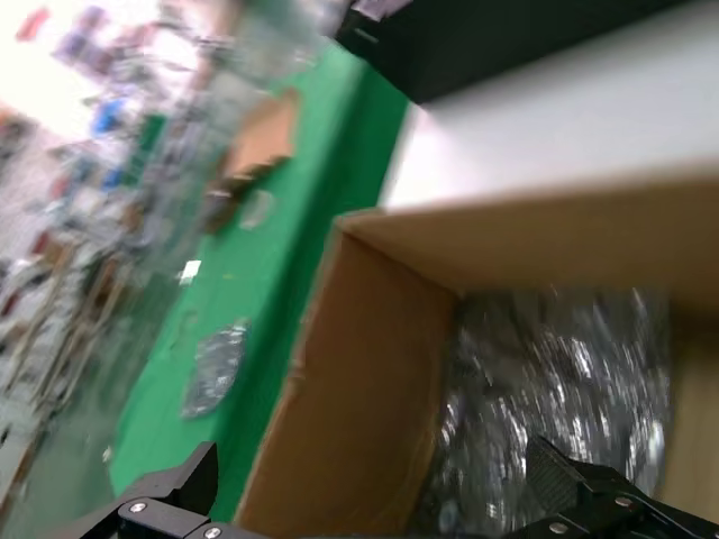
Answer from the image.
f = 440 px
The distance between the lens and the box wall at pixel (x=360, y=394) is 0.326 meters.
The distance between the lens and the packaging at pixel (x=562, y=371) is 0.308 meters.
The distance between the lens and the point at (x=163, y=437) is 0.893 meters.
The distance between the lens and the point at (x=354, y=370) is 0.323 meters.
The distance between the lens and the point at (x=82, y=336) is 5.798 meters.
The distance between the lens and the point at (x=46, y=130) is 6.144 meters.
